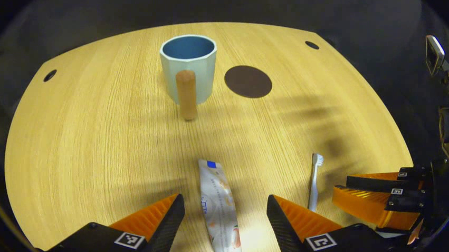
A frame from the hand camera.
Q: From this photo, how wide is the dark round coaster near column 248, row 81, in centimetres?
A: 9.1 centimetres
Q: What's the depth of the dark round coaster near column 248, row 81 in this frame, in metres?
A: 0.297 metres
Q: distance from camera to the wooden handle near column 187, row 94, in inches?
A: 7.1 inches
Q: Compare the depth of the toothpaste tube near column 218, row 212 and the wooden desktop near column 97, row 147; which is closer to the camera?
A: The toothpaste tube
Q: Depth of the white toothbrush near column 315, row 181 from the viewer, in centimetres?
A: 20.8 centimetres
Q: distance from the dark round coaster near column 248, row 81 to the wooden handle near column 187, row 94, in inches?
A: 6.1 inches
